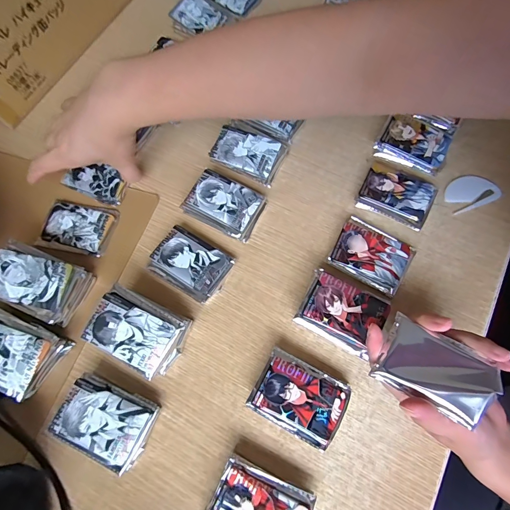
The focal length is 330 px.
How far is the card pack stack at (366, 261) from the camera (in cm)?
40.0
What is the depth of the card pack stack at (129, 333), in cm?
36.0
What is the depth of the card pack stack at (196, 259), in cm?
40.1
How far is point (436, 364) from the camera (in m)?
0.275
